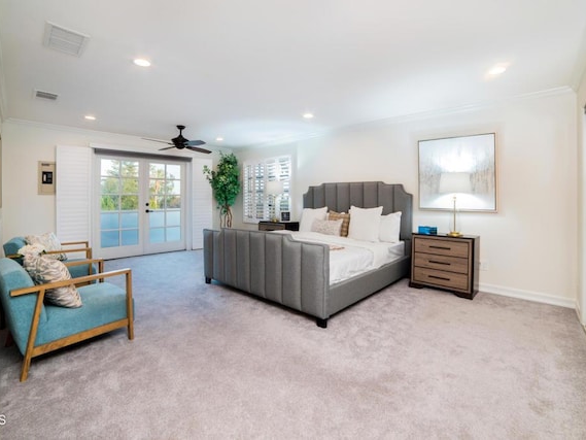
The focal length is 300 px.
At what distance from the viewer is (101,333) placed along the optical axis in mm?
2340

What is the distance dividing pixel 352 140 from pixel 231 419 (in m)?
4.51

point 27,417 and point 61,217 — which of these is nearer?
point 27,417

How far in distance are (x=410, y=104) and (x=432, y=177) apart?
1.04 meters

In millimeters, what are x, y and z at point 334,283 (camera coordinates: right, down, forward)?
(398, 617, 2918)

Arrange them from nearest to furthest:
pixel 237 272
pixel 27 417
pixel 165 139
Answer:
pixel 27 417 → pixel 237 272 → pixel 165 139

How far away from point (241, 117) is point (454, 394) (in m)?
4.27

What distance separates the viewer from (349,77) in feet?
10.3

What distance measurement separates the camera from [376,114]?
446 cm

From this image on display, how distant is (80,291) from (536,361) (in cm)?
355

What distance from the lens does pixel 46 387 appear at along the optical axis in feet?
6.07

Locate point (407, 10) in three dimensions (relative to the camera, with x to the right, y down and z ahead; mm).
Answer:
(765, -1397, 2024)

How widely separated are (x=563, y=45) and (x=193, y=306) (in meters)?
4.12

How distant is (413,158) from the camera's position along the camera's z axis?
175 inches

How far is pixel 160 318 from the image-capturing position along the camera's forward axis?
294 cm

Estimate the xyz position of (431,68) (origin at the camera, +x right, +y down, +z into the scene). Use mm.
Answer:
(1320, -1447, 2895)

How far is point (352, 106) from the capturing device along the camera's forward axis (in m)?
4.09

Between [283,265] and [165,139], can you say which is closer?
[283,265]

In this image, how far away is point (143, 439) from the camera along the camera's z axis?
1446 millimetres

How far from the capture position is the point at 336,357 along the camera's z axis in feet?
7.31

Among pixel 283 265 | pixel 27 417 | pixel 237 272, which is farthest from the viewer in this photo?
pixel 237 272

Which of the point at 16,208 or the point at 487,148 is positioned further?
the point at 16,208

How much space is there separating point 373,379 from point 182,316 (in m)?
1.92
